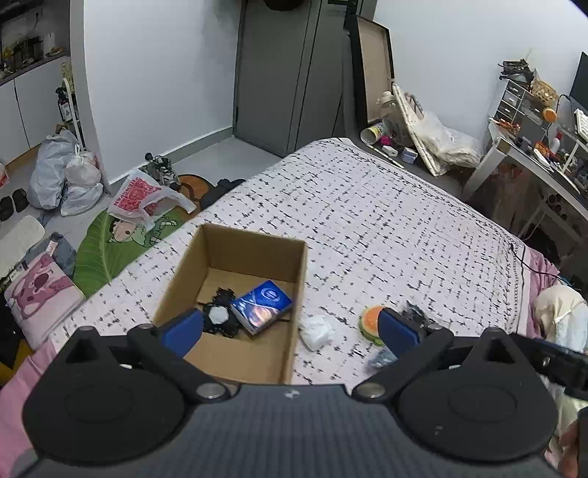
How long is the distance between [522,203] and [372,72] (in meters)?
0.78

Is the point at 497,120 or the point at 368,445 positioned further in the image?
the point at 497,120

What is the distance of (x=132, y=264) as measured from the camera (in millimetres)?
413

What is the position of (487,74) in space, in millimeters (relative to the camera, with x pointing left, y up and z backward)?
(-789, 683, -717)

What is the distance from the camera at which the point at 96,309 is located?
0.34m

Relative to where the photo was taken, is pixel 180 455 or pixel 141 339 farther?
pixel 141 339

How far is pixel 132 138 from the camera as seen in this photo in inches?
45.20

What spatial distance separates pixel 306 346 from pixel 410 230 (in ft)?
1.16

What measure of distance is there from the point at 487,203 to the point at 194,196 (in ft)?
4.34

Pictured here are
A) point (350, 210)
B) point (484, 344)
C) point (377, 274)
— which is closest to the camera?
point (484, 344)

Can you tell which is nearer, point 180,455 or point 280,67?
point 180,455

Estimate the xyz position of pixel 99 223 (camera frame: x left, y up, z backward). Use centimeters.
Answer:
(90.0, 10.3, -105.3)

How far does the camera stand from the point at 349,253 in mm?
487

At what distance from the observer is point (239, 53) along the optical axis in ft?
4.42

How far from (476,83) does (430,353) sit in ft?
3.98

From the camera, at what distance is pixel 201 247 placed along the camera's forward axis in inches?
15.15

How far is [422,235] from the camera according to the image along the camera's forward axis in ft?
1.82

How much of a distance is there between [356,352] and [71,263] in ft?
3.75

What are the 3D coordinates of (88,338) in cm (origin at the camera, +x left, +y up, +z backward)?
(7.1, -3.2, -7.2)

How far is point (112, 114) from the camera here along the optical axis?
968mm

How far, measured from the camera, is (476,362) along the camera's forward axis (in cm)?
6.2

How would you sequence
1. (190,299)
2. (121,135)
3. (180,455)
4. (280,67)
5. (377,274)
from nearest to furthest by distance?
(180,455)
(190,299)
(377,274)
(121,135)
(280,67)

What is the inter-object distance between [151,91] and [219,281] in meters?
1.20
